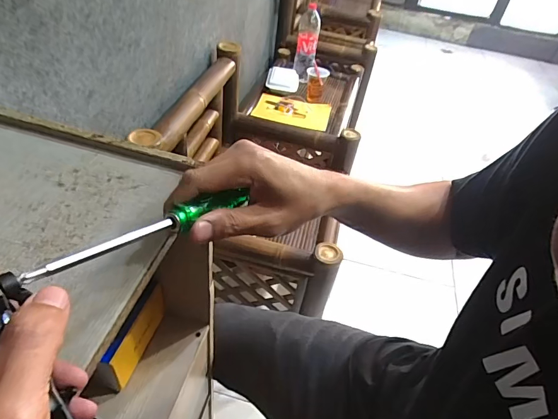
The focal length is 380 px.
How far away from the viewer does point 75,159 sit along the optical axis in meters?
0.350

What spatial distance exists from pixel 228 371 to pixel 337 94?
4.685 feet

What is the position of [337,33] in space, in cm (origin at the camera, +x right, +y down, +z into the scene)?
(34.9, -104.8, 225.4)

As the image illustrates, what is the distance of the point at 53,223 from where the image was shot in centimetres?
29.8

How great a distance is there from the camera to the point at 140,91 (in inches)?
32.90

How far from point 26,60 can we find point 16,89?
0.144 feet

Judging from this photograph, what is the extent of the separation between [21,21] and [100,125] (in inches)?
9.62

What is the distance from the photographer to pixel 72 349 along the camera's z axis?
23.3 centimetres

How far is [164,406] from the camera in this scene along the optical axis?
45.7cm

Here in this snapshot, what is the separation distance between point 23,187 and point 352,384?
43.8 cm

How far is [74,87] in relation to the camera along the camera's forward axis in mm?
641

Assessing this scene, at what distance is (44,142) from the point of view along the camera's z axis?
359 mm

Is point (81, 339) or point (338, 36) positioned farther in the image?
point (338, 36)

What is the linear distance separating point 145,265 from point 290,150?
3.623 feet

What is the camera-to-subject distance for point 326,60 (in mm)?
1823

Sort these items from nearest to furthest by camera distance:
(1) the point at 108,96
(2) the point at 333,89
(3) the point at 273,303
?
(1) the point at 108,96, (3) the point at 273,303, (2) the point at 333,89

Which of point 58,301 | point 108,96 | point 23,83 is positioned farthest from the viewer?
point 108,96

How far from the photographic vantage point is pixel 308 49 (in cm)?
163.9

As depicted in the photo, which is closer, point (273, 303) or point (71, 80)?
point (71, 80)

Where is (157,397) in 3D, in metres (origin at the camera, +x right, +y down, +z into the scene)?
(-0.148, 0.229, 0.463)

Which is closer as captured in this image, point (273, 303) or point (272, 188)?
point (272, 188)

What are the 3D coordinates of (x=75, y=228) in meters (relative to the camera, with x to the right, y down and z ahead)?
(-0.159, 0.015, 0.297)

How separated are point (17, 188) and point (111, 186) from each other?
73 millimetres
